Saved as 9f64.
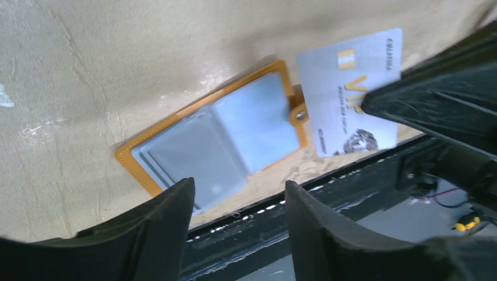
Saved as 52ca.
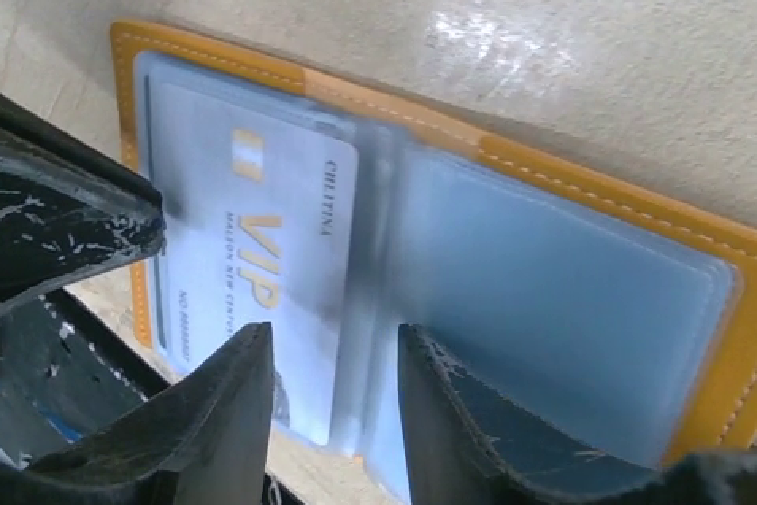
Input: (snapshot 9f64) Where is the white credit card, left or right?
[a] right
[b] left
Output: a
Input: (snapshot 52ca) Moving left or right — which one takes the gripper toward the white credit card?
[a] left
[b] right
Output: a
